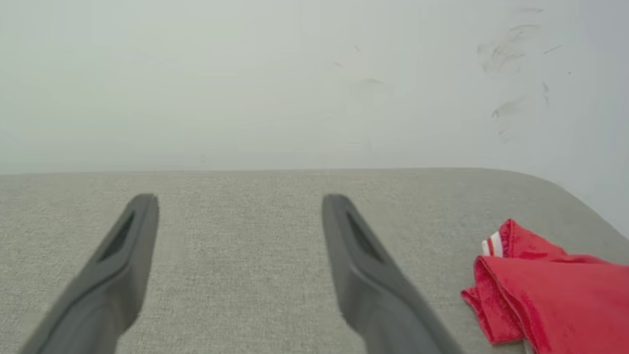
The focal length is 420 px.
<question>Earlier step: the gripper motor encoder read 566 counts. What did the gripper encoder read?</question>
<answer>The gripper motor encoder read 566 counts.</answer>
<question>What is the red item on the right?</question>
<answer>A piece of folded fabric, possibly clothing</answer>
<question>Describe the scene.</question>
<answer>Two grey gripper fingers reach over a grey, finely textured surface with a pale wall behind it. A crumpled red cloth with a bit of white trim lies at the right edge. The rest of the surface looks empty.</answer>
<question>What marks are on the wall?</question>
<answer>Dark smudges and scuffs</answer>
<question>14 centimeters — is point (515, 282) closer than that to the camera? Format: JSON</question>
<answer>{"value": false}</answer>
